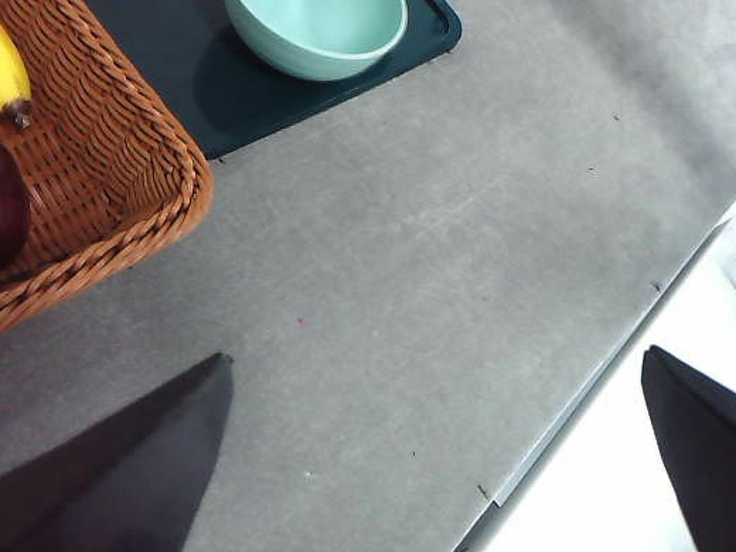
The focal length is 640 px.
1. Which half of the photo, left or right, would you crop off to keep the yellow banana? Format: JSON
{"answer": "right"}
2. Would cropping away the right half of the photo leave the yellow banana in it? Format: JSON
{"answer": "yes"}
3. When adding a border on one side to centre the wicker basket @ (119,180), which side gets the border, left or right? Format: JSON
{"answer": "left"}
